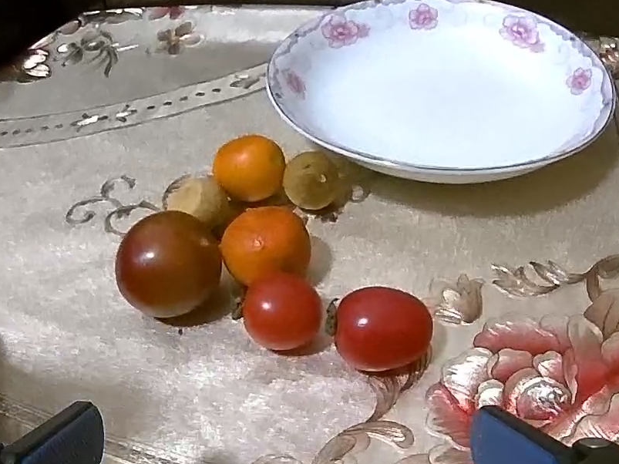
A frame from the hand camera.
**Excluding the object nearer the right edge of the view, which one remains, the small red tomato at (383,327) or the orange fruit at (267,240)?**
The orange fruit

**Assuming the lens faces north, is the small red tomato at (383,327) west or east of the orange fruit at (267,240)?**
East

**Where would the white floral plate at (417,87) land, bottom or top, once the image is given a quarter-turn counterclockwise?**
Top

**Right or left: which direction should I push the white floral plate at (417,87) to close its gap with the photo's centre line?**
Left

